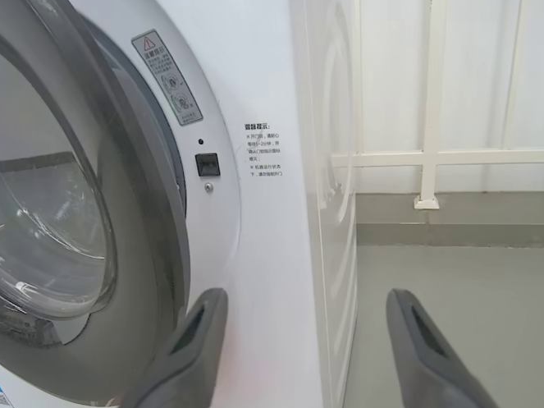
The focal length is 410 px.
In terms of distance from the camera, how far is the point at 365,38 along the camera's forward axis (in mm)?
1122

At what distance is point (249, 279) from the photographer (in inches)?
16.06

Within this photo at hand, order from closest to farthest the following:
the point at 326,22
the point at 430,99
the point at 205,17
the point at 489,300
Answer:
the point at 205,17, the point at 326,22, the point at 489,300, the point at 430,99

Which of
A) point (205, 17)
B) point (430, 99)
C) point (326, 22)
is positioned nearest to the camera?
point (205, 17)

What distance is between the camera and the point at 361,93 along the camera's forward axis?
1.18 metres

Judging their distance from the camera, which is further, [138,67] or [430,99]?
[430,99]

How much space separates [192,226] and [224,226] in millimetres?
37

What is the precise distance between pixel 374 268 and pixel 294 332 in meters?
0.66

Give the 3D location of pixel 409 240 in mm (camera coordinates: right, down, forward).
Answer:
(397, 108, 1131)

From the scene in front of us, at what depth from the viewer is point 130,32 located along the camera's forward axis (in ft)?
1.18

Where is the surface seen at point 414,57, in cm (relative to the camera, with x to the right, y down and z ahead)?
(39.2, -40.1, 110.8)

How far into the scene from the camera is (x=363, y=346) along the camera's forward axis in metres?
0.76

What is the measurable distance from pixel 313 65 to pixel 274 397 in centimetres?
37.1

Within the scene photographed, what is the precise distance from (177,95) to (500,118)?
3.490ft

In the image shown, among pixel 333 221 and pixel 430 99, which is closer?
pixel 333 221

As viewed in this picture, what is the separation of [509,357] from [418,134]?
2.238 ft

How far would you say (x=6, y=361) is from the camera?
1.630ft

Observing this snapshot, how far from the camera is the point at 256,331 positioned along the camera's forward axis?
432 millimetres

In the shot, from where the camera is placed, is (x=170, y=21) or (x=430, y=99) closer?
(x=170, y=21)

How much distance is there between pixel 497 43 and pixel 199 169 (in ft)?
3.37

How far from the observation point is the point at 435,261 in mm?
1050

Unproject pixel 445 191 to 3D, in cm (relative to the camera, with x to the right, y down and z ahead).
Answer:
(57.2, -3.9, 129.6)

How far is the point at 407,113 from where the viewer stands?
116.6 centimetres
